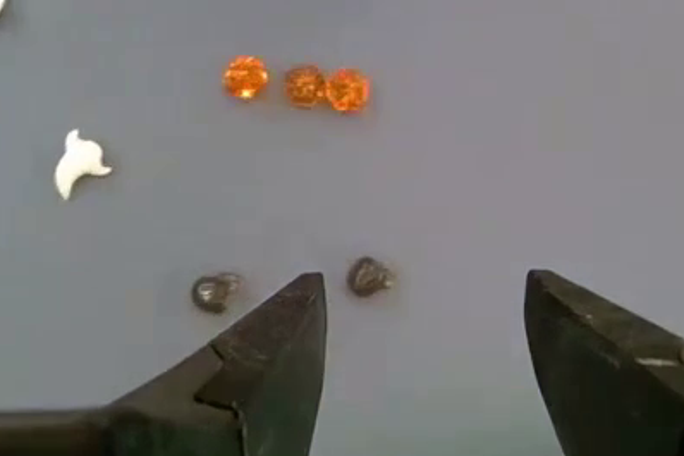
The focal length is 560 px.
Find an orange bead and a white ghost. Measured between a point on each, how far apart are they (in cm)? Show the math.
Orange bead: pixel (244, 74), depth: about 30.3 cm
White ghost: pixel (81, 162), depth: about 28.6 cm
Difference in the image plane: about 9.4 cm
Depth difference = 30.3 - 28.6 = 1.7 cm
Distance = sqrt(difference in the image plane^2 + depth difference^2) = sqrt(9.4^2 + 1.7^2) = 9.6 cm
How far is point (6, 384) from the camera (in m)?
0.270
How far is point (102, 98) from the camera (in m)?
0.300
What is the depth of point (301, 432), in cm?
8.7
